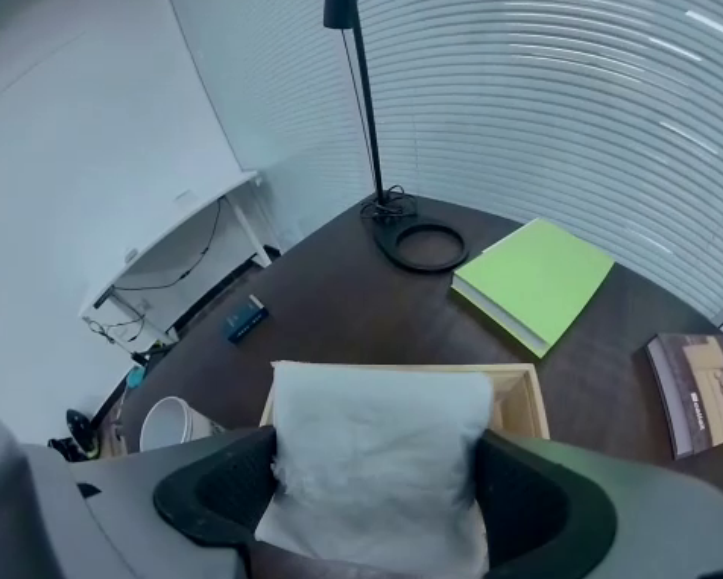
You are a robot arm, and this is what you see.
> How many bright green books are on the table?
One
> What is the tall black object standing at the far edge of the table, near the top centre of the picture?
A desk lamp
> Give me the range from the camera to the tissues seen at (372, 452).
approximately 6.8 centimetres
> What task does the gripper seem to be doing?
It seems to be moving a soft white item into or out of a wooden box.
